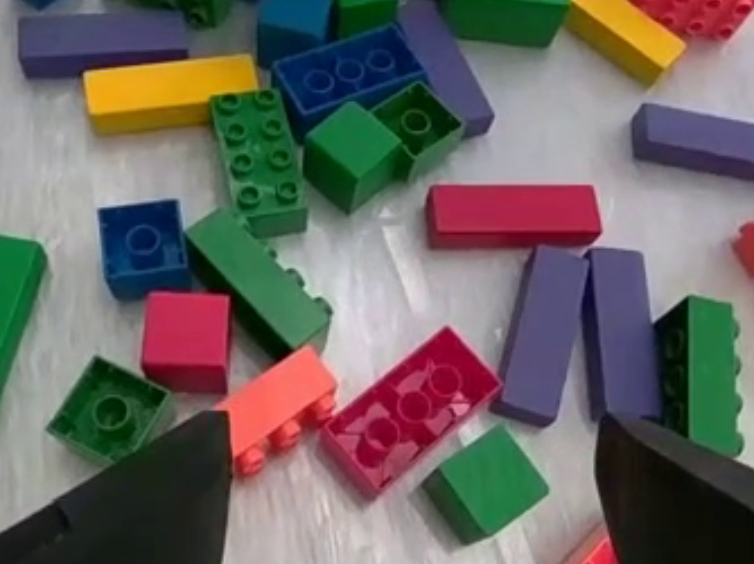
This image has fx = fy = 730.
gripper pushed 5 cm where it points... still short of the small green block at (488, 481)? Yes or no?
Yes.
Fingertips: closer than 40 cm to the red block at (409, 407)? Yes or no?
Yes.
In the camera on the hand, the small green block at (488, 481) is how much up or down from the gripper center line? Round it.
Down: 9 cm.
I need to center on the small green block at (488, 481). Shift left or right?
Right.
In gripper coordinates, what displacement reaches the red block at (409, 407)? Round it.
Right: 1 cm; down: 7 cm; forward: 15 cm.
